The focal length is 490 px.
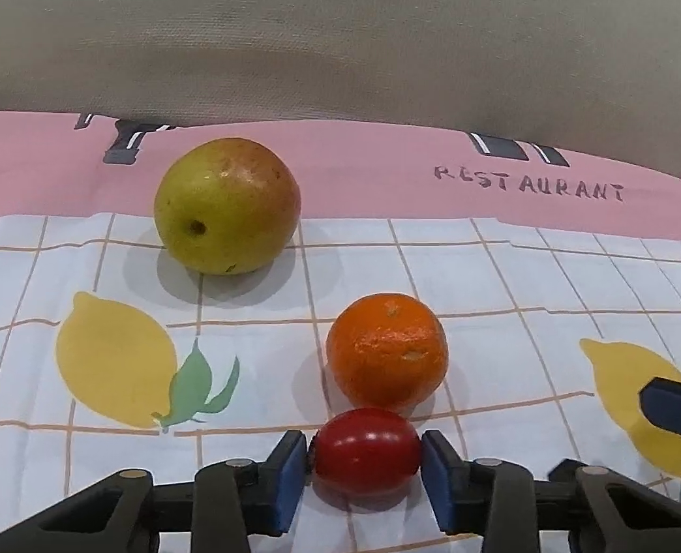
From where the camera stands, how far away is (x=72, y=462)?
143 mm

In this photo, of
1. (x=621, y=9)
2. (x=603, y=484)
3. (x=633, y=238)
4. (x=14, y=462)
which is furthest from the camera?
(x=621, y=9)

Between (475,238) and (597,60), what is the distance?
0.826ft

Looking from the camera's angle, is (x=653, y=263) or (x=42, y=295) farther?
(x=653, y=263)

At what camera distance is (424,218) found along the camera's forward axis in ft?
0.893

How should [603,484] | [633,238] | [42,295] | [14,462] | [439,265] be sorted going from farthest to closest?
[633,238], [439,265], [42,295], [14,462], [603,484]

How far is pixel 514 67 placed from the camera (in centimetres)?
35.7

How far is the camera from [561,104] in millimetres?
378

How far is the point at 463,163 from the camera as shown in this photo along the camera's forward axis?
0.327 metres

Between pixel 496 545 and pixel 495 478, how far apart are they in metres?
0.029

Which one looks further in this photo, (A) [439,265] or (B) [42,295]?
(A) [439,265]

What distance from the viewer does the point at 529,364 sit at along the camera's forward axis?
0.206 metres

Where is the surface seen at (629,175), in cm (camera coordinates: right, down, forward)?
(25.4, -9.6, 37.2)

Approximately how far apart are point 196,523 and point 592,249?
0.946ft

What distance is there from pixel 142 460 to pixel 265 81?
0.279 meters

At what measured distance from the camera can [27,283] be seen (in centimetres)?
19.5

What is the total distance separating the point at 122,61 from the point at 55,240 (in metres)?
0.171

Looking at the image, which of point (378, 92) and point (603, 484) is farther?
point (378, 92)

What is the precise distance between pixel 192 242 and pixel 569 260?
0.695 feet

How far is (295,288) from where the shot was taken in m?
0.220

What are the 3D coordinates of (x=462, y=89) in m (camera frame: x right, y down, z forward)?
(0.095, -0.151, 0.361)

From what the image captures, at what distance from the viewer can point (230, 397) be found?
0.577 feet

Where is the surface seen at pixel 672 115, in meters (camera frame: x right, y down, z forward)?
(0.334, -0.176, 0.396)
